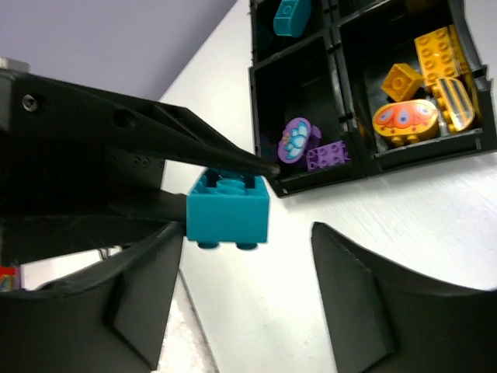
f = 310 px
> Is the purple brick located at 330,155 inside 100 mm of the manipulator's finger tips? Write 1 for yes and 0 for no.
0
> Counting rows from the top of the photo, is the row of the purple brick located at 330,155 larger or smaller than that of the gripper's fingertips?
smaller
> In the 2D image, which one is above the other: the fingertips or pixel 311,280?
the fingertips
